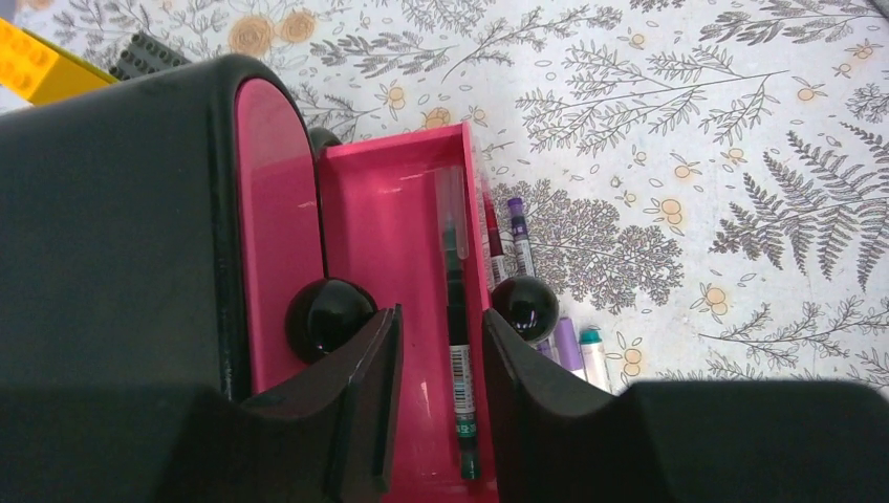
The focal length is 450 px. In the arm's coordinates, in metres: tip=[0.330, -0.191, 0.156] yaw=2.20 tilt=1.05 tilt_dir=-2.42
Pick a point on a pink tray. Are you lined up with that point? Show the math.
Pink tray: pixel (374, 173)
Spot straight below the gripper: (458, 318)
Gap right in the picture ~ -0.044 m
Gap up in the picture ~ 0.073 m
Picture right, in the arm's axes = (cos(yaw), sin(yaw)) = (cos(2.20), sin(2.20)) = (-0.589, 0.808)
Picture up, in the arm's axes = (-sin(yaw), cos(yaw)) = (-0.808, -0.589)
Move = gap right * picture right + gap up * picture up = -0.044 * (-0.589, 0.808) + 0.073 * (-0.808, -0.589) = (-0.033, -0.079) m
Goal = tip + move = (0.330, -0.191) + (-0.033, -0.079) = (0.297, -0.270) m
Length of the move = sqrt((-0.033)**2 + (-0.079)**2) = 0.086 m
Lined up (within 0.02 m)? 0.086 >= 0.02, so no
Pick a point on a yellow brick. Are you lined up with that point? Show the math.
Yellow brick: pixel (41, 75)
Spot straight below the gripper: (458, 318)
Gap right in the picture ~ -0.233 m
Gap up in the picture ~ 0.134 m
Picture right, in the arm's axes = (cos(yaw), sin(yaw)) = (cos(2.20), sin(2.20)) = (-0.589, 0.808)
Picture up, in the arm's axes = (-sin(yaw), cos(yaw)) = (-0.808, -0.589)
Move = gap right * picture right + gap up * picture up = -0.233 * (-0.589, 0.808) + 0.134 * (-0.808, -0.589) = (0.029, -0.267) m
Goal = tip + move = (0.330, -0.191) + (0.029, -0.267) = (0.359, -0.458) m
Length of the move = sqrt(0.029**2 + (-0.267)**2) = 0.269 m
Lined up (within 0.02 m)? 0.269 >= 0.02, so no
